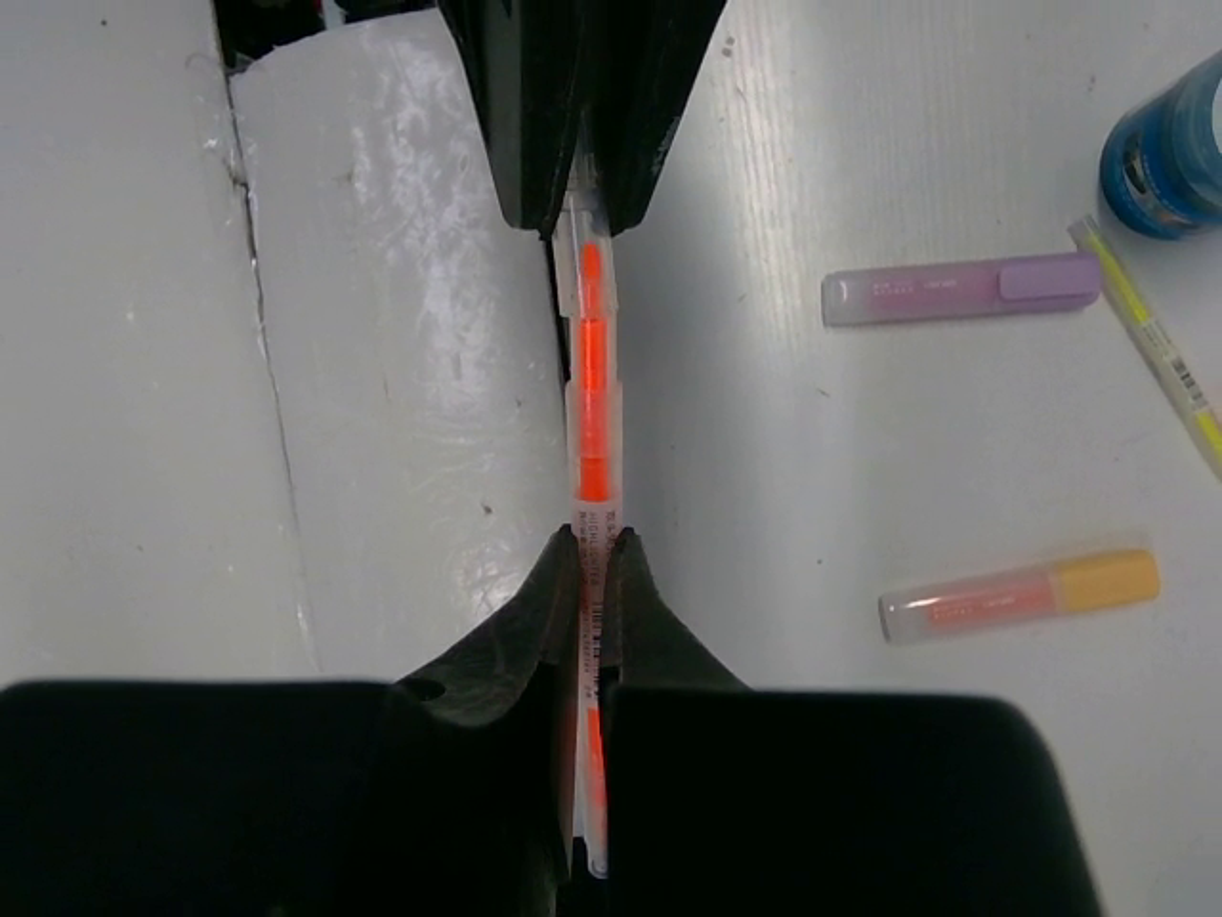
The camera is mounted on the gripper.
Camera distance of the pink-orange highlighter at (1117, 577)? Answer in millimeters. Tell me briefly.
The distance from the camera to the pink-orange highlighter at (1117, 577) is 328mm.
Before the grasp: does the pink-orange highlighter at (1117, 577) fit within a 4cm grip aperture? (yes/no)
Yes
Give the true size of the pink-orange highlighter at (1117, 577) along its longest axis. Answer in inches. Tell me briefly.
Based on the photo, the length of the pink-orange highlighter at (1117, 577) is estimated at 4.7in.
